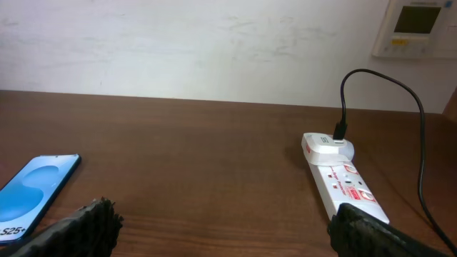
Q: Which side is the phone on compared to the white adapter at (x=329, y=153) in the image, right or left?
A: left
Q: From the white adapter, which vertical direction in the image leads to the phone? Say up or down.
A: down
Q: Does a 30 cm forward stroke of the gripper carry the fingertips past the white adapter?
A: Yes.
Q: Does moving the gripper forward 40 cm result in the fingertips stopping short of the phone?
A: No.
